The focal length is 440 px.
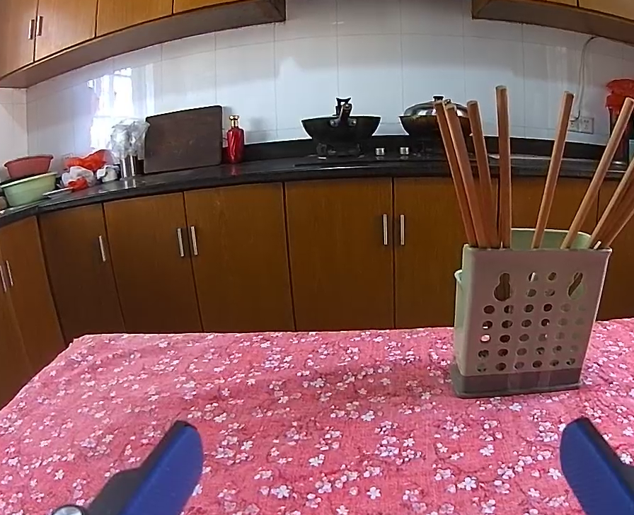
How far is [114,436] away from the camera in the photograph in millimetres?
336

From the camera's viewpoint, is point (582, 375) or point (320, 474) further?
point (582, 375)

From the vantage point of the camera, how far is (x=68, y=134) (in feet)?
7.188

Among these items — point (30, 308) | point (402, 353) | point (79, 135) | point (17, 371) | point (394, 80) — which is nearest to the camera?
point (402, 353)

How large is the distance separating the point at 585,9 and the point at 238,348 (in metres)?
1.924

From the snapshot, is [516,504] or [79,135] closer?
[516,504]

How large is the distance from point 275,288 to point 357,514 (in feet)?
4.605

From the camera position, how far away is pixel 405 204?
1.505 metres

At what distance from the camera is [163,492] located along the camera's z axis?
0.286 ft

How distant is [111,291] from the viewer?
173.0 cm

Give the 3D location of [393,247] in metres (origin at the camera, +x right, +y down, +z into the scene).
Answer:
(0.275, -0.036, 1.549)

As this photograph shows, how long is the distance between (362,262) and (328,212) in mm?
219

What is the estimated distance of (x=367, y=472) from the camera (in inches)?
11.21

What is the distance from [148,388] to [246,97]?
1866 mm

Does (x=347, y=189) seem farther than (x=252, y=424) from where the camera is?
Yes

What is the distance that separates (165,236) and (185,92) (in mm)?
881

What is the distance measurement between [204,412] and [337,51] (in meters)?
1.929

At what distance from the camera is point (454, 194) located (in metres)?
1.478

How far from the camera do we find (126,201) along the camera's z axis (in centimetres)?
161.6

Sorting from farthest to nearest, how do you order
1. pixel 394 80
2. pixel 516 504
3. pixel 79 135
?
pixel 79 135 → pixel 394 80 → pixel 516 504

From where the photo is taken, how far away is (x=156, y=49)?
6.636ft

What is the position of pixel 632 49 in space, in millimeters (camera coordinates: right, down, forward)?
(1622, -1202, 1698)

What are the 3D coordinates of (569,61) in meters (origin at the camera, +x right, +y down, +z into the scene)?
(1.229, -1.047, 1.784)
